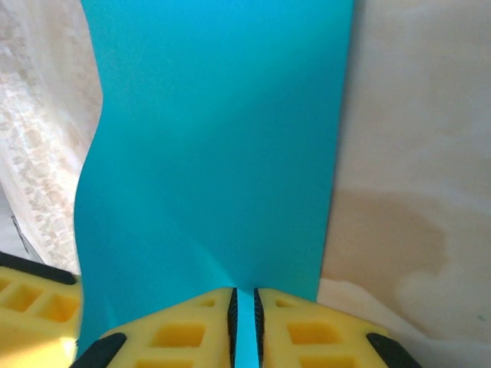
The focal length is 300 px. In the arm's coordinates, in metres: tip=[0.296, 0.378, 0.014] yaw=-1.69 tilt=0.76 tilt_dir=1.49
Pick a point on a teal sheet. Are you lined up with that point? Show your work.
Teal sheet: pixel (203, 192)
Where the gripper would land if lowered vertically: (248, 300)
Gap right in the picture ≈ -0.019 m
Gap up in the picture ≈ 0.031 m
Picture right, in the arm's axes = (cos(yaw), sin(yaw)) = (cos(-1.69), sin(-1.69)) = (-0.119, -0.993)
Picture up, in the arm's axes = (-sin(yaw), cos(yaw)) = (0.993, -0.119)
Move = gap right * picture right + gap up * picture up = -0.019 * (-0.119, -0.993) + 0.031 * (0.993, -0.119) = (0.033, 0.015) m
Goal = tip + move = (0.296, 0.378) + (0.033, 0.015) = (0.329, 0.393) m
Distance to move = sqrt(0.033^2 + 0.015^2) = 0.036 m
Lined up (within 0.02 m)? 0.036 >= 0.02, so no
